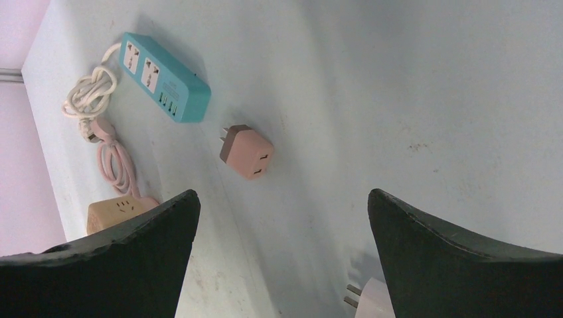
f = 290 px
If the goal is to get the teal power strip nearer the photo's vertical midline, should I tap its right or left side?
Left

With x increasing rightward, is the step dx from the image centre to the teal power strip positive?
No

